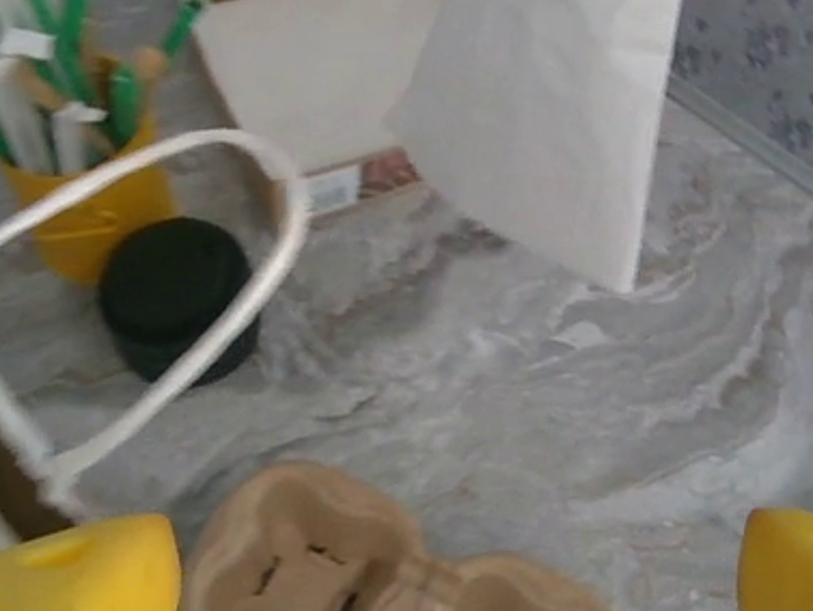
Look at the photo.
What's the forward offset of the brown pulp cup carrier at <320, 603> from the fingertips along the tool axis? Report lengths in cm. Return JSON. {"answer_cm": 24.2}
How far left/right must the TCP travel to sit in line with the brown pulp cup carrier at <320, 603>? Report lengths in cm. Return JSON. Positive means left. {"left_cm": 6.8}
